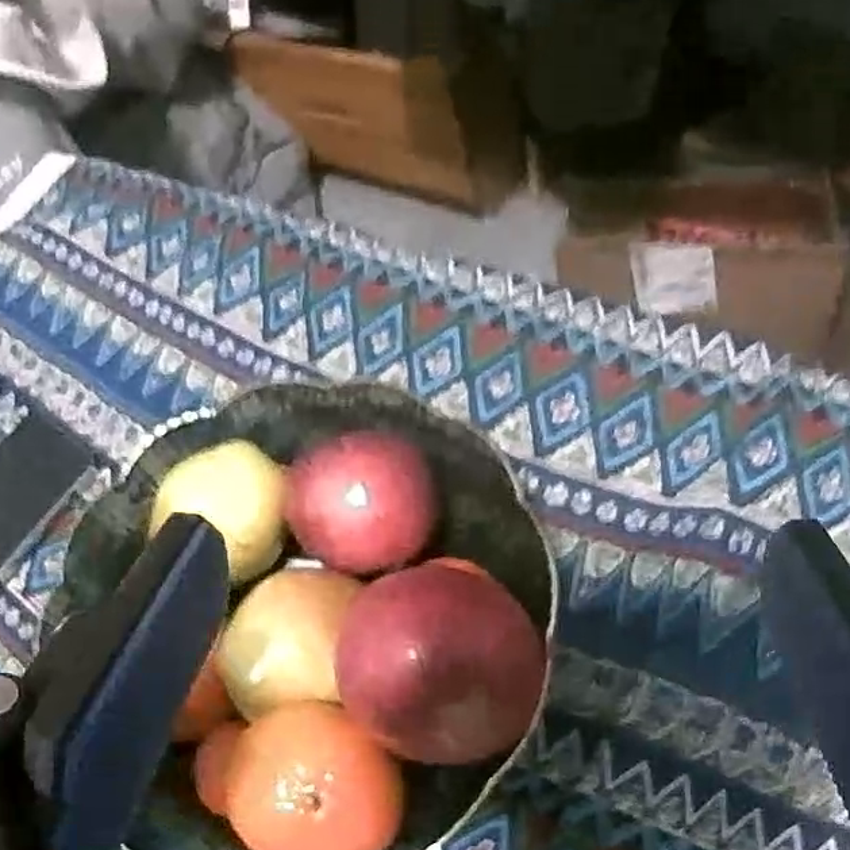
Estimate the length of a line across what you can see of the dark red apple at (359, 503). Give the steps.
Real span ≈ 6.4 cm
Opposite edges: (290, 525), (433, 481)
Span in pixels = √((433 − 290)² + (525 − 481)²) = 150 px
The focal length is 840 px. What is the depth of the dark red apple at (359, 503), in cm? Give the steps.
Distance from the camera = focal length × real span / span in pixels = 840 × 6.4 / 150 = 35.8 cm
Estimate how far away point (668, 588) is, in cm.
32.6
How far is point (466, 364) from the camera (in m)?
0.43
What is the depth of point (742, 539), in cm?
32.9
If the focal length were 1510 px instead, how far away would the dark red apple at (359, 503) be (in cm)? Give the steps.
Distance from the camera = focal length × real span / span in pixels = 1510 × 6.4 / 150 = 64.4 cm
